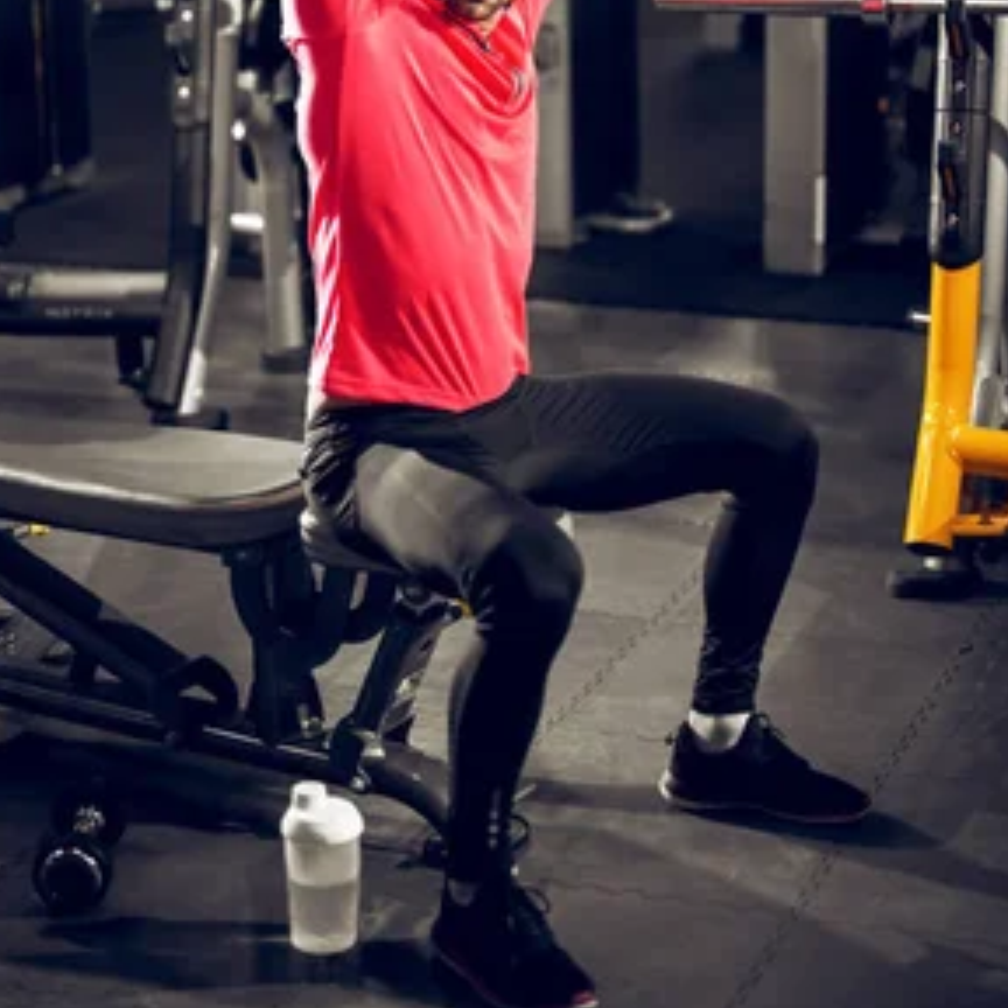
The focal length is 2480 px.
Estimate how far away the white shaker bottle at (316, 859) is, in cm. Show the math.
Opposite edges: (321, 783), (321, 957)
Real size ≈ 17.4 cm
Size in the image = 957 − 783 = 174 px
Distance from the camera = focal length × real size / size in the image = 2480 × 17.4 / 174 = 248.0 cm
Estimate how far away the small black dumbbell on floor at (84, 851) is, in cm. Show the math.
Opposite edges: (94, 781), (63, 921)
Real size ≈ 15.0 cm
Size in the image = √((94 − 63)² + (921 − 781)²) = 143 px
Distance from the camera = focal length × real size / size in the image = 2480 × 15.0 / 143 = 260.1 cm
